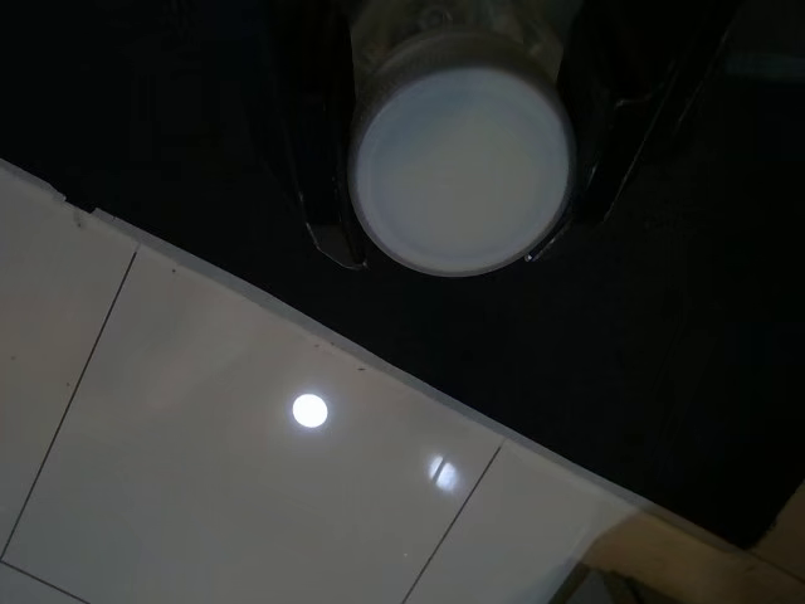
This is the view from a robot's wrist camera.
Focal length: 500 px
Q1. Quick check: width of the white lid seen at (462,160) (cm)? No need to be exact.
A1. About 3 centimeters, judging by the image.

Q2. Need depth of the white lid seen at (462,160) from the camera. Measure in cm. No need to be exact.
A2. I'd estimate 8 centimeters.

